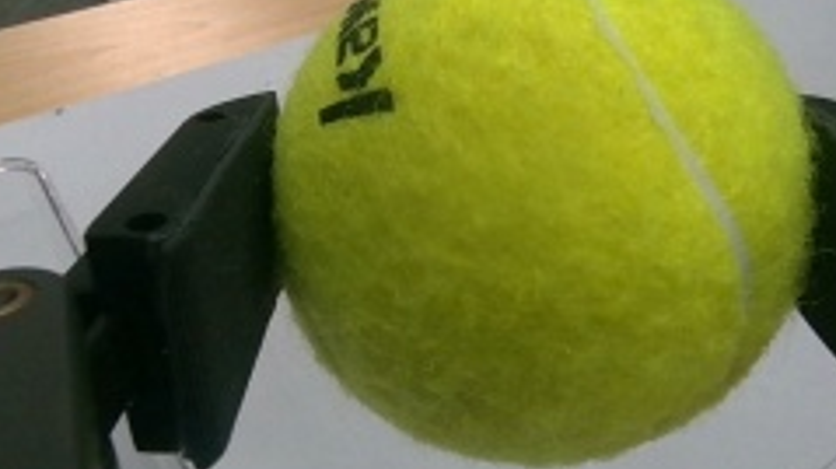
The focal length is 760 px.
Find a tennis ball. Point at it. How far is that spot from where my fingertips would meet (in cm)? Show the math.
Where the fingertips would meet: pixel (516, 180), depth ≈ 10.8 cm
Tennis ball: pixel (540, 180), depth ≈ 7.7 cm
Ahead = object depth - fingertip depth = 7.7 - 10.8 = -3.1 cm
Right of the fingertips ≈ 0.1 cm
Down from the fingertips ≈ 0.1 cm
Straight-line distance = sqrt(ahead^2 + right^2 + down^2) = sqrt((-3.1)^2 + 0.1^2 + 0.1^2) = 3.1 cm
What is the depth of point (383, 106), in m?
0.082
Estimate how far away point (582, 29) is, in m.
0.079
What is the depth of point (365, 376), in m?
0.092
